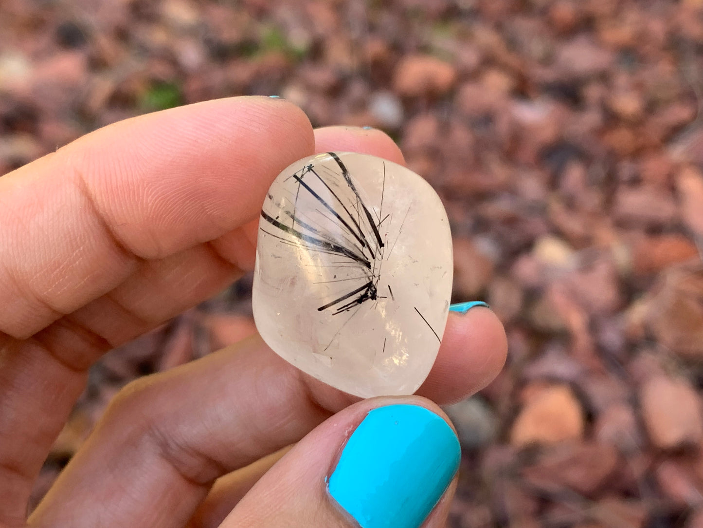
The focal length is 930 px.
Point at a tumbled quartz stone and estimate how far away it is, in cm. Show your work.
Pixel: (353, 273)
Endpoints: (330, 152), (374, 395)
Size in the image = sqrt((374 - 330)**2 + (395 - 152)**2) = 247 px
Physical size ~ 2.9 cm
Depth = focal length * physical size / size in the image = 930 * 2.9 / 247 = 10.9 cm
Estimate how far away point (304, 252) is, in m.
0.108
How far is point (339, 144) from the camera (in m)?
0.124
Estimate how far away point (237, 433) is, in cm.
13.0
